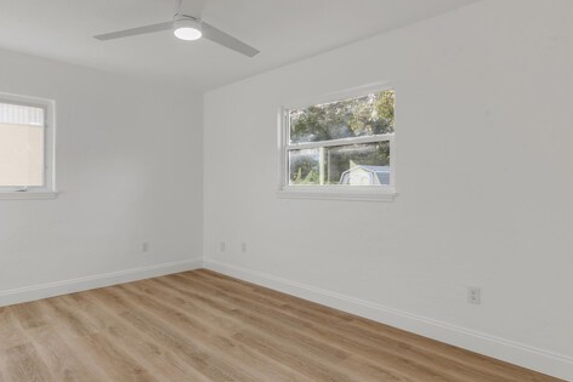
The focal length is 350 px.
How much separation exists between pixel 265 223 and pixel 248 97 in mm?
1565

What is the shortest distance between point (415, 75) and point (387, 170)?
801 millimetres

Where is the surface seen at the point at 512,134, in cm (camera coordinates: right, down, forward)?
(150, -38, 245)

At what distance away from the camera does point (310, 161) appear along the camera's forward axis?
3.77m

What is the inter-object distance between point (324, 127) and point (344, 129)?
9.5 inches

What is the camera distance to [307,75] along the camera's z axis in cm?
364

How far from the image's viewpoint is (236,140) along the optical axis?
4454 millimetres

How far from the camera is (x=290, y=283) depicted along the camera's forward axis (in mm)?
3806

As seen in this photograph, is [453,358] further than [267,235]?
No

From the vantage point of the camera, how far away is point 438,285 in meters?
2.78

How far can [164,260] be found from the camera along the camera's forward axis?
4.49 metres

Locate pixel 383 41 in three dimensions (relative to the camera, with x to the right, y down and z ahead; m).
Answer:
(0.82, -1.28, 3.06)

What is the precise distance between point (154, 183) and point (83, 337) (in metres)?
2.18

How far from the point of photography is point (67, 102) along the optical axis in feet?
11.8

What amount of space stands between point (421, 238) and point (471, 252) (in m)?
0.36

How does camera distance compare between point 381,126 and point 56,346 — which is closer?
point 56,346

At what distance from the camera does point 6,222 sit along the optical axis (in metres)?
3.24

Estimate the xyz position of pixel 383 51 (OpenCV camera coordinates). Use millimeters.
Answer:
(817, -1200, 3067)

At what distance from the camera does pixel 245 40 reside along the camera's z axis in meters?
3.10

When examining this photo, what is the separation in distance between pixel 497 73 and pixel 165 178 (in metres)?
3.69

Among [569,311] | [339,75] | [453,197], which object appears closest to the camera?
[569,311]

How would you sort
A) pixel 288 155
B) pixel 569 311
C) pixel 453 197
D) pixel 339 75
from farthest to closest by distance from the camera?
1. pixel 288 155
2. pixel 339 75
3. pixel 453 197
4. pixel 569 311

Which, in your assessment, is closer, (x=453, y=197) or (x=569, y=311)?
(x=569, y=311)
